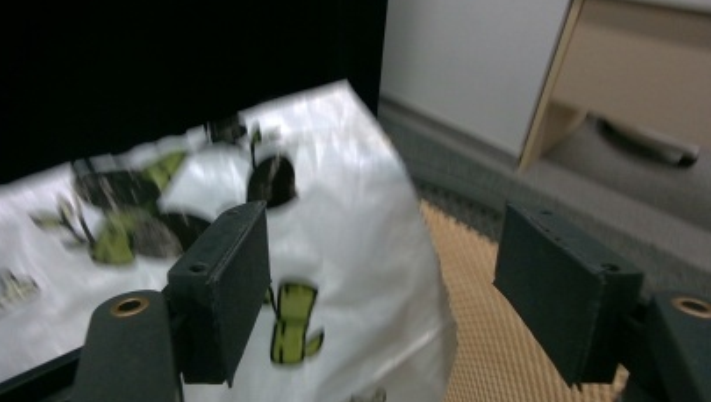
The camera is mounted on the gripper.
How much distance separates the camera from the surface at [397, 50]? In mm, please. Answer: 1730 mm.
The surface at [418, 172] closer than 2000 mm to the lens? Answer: Yes.
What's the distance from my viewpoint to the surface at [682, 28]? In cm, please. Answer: 103.3 cm.
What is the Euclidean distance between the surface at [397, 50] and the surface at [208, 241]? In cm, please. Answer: 180.4 cm.
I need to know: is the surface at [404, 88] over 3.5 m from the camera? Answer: No.
